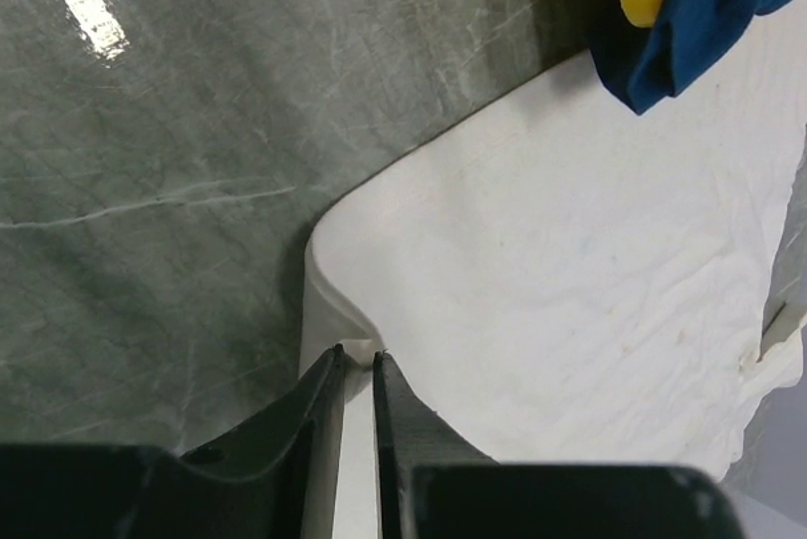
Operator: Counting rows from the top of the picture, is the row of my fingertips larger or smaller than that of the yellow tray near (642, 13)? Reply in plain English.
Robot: The row number is larger for the fingertips.
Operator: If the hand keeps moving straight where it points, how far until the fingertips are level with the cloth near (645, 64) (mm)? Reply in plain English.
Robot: The along-axis distance from the fingertips to the cloth near (645, 64) works out to 88 millimeters.
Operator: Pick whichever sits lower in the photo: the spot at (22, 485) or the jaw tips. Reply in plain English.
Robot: The spot at (22, 485) is lower in the photo.
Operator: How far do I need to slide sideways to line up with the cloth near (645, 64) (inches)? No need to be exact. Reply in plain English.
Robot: The lateral move that lines the hand up with the cloth near (645, 64) is 4 inches to the right.
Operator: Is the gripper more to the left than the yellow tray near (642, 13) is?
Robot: Yes
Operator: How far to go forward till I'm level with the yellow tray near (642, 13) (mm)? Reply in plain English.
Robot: Ignoring sideways offset, the yellow tray near (642, 13) is ahead of the fingertips along the approach axis by 89 millimeters.
